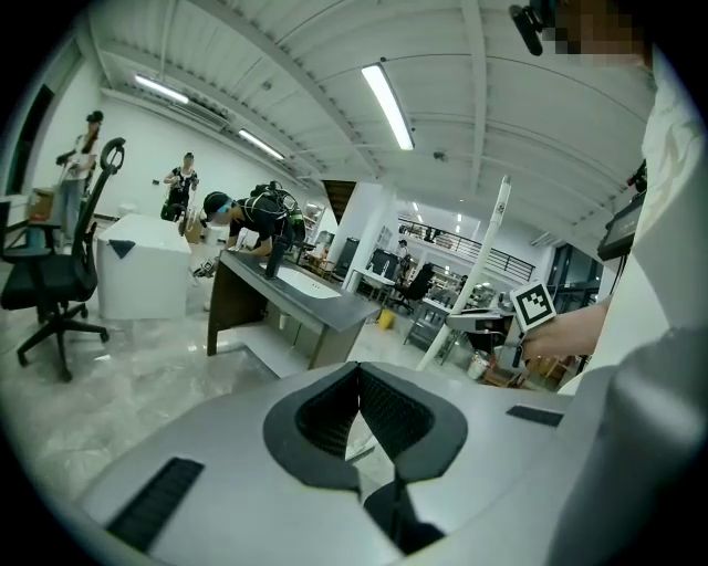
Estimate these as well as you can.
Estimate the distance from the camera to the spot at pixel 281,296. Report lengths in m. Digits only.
0.58

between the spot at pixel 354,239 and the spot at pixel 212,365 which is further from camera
spot at pixel 354,239

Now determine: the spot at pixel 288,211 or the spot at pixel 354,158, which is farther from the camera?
spot at pixel 354,158

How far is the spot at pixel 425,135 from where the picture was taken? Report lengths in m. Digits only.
1.71

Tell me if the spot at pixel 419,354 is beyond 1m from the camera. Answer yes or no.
yes

